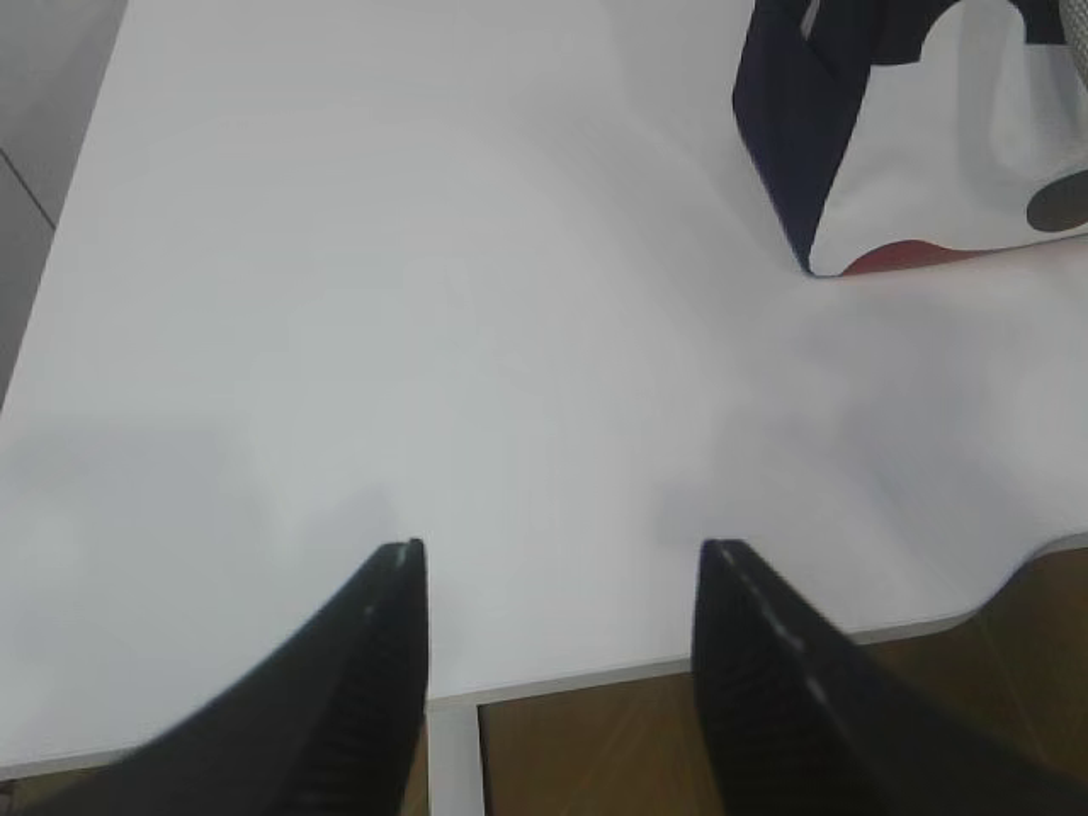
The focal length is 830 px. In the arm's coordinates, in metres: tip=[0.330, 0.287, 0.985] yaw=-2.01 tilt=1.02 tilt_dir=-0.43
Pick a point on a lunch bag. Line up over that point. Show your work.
Lunch bag: pixel (918, 138)
Spot straight below the gripper: below the image
Offset right in the image: about 0.148 m
Offset up in the image: about 0.242 m
Image right, in the arm's axes = (cos(yaw), sin(yaw)) = (cos(-2.01), sin(-2.01)) = (-0.425, -0.905)
Image up, in the arm's axes = (-sin(yaw), cos(yaw)) = (0.905, -0.425)
Move = offset right * image right + offset up * image up = 0.148 * (-0.425, -0.905) + 0.242 * (0.905, -0.425) = (0.156, -0.237) m
Target = tip + move = (0.330, 0.287) + (0.156, -0.237) = (0.486, 0.050) m
Distance to move = sqrt(0.156^2 + (-0.237)^2) = 0.284 m
Lined up already (within 0.02 m)? 0.284 >= 0.02, so no
